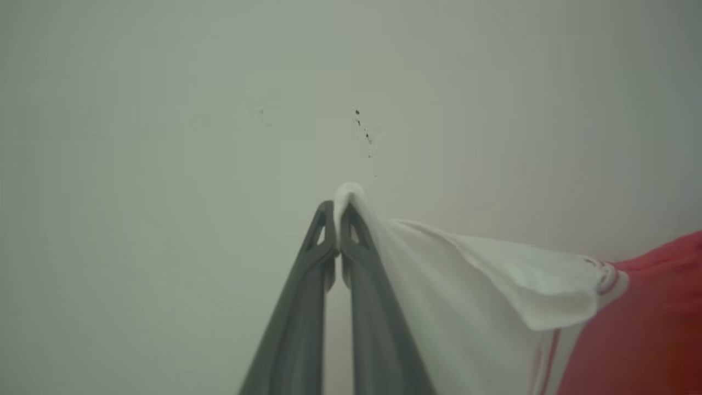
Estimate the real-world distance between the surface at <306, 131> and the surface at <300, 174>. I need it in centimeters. Just about 4.3 centimetres.
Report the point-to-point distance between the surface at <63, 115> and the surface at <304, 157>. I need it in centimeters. About 33.4 centimetres apart.
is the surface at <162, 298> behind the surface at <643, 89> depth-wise no
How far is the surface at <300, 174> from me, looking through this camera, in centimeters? Around 25.9 centimetres.
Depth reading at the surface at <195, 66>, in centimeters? Maybe 26.7 centimetres.
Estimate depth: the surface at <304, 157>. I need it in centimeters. Approximately 26.1 centimetres.
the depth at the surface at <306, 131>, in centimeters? Somewhere near 26.4 centimetres.
